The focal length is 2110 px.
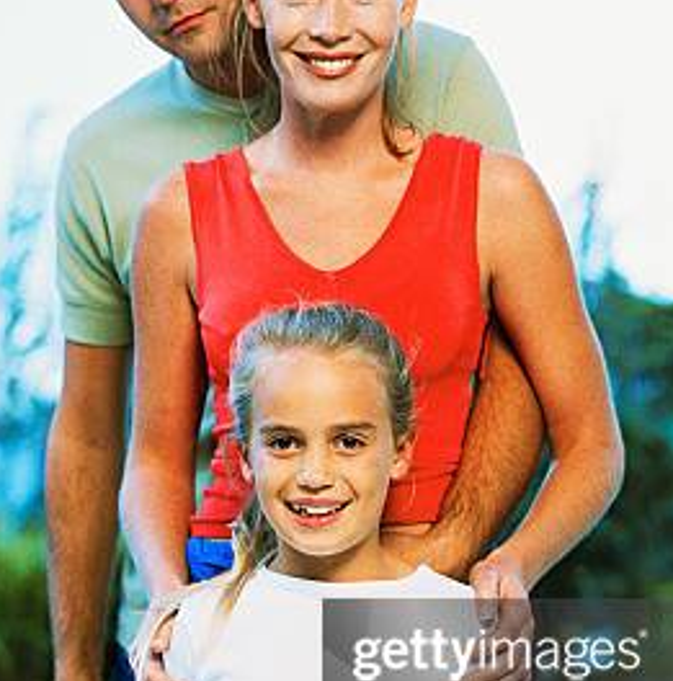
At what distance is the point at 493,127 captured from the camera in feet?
6.18

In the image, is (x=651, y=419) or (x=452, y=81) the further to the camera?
(x=651, y=419)

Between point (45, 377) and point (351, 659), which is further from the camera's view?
point (45, 377)

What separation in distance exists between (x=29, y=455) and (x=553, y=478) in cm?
1198

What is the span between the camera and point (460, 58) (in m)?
1.91

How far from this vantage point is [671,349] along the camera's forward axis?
15.4 m

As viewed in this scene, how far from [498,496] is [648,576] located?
7.97 meters

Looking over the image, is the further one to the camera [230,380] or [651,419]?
[651,419]

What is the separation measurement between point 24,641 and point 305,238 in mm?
8462

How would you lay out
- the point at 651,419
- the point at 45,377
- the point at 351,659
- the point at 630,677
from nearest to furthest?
the point at 351,659 → the point at 630,677 → the point at 651,419 → the point at 45,377

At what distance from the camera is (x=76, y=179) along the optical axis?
206 centimetres

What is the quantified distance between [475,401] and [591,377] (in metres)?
0.10

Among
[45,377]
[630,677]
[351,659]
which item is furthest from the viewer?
[45,377]

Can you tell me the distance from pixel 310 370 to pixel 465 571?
23cm

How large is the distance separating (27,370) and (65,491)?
37.3ft

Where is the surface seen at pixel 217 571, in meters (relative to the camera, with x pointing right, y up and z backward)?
(-0.10, -0.20, -1.81)

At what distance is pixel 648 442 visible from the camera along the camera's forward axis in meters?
9.61

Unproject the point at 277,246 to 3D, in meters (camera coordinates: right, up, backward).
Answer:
(-0.05, 0.08, -1.73)

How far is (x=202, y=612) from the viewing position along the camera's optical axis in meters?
1.66

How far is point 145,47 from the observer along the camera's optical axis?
2.25 m

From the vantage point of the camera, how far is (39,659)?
996 cm

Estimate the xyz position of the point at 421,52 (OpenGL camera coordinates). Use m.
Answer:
(0.07, 0.25, -1.89)

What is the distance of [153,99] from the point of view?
208 cm
